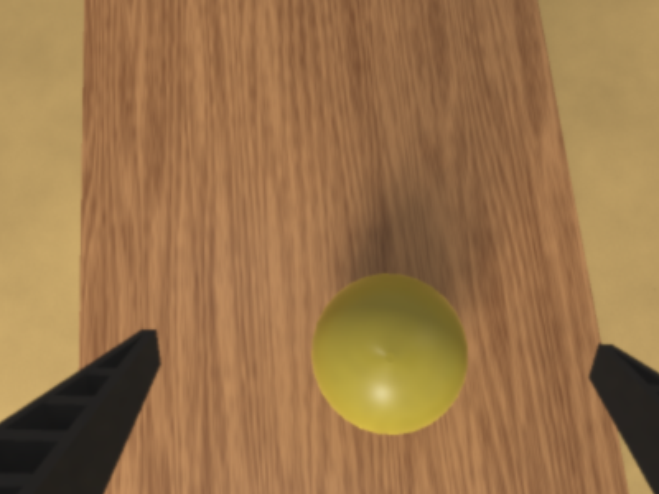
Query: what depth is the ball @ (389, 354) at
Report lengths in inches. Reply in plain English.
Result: Estimated at 6.0 in.
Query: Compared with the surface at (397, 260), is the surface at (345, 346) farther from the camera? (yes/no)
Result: no
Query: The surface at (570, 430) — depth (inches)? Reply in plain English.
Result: Estimated at 7.7 in.
